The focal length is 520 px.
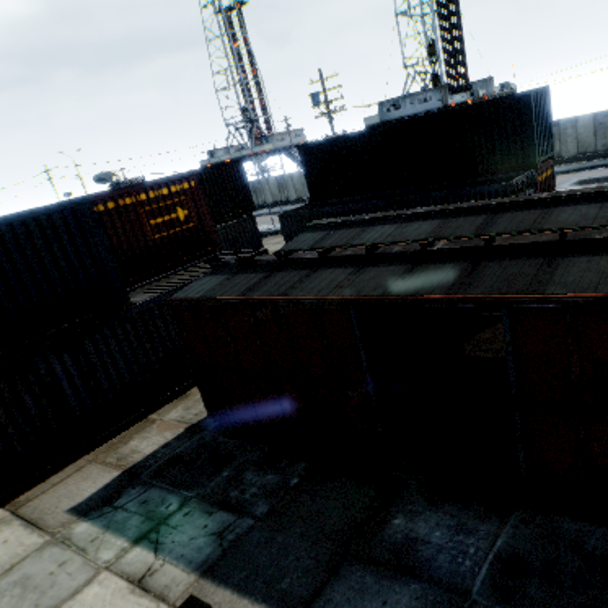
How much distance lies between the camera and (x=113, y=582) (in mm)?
8795

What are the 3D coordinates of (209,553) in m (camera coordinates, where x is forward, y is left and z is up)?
(8.82, 1.59, -4.28)

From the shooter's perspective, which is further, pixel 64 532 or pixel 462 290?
pixel 64 532

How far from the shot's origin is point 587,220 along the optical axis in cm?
936

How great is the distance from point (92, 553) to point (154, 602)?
7.32 ft

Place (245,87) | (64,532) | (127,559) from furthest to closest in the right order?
1. (245,87)
2. (64,532)
3. (127,559)

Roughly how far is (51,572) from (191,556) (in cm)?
272

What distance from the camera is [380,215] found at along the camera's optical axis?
13499 millimetres

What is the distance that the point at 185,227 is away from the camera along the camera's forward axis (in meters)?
19.0

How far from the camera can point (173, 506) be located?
1044 centimetres

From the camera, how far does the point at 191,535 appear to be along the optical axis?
9.42 m

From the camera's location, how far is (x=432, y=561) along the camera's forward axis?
7.31 m

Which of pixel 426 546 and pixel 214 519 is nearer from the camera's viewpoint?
pixel 426 546

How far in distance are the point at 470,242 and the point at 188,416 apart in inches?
357

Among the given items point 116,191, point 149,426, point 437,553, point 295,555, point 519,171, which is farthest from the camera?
point 519,171

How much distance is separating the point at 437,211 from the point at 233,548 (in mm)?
8549

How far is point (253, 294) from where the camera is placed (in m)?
10.4

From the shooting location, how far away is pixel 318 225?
15.3 m

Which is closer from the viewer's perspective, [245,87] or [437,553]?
[437,553]

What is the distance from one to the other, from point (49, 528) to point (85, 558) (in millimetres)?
1716

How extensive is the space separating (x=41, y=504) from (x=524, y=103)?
20.9 metres

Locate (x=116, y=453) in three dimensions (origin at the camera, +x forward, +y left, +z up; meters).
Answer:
(13.25, 4.63, -3.79)

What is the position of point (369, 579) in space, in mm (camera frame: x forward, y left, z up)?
(7334, -963, -4049)
